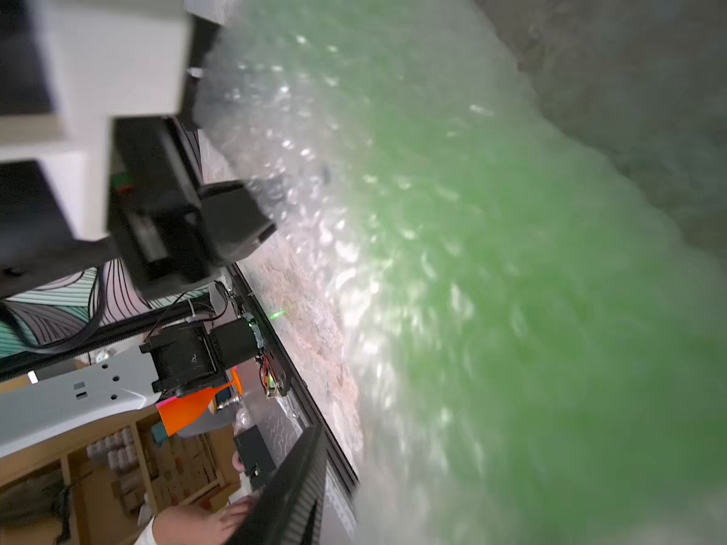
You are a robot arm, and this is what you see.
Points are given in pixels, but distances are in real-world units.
The direct distance between point (610, 52) and point (248, 269) works out to 18 inches.
Point (91, 344) sits deeper in the scene than point (450, 433), by 20 inches.
The distance from the camera to point (155, 255) comes out to 4 inches.
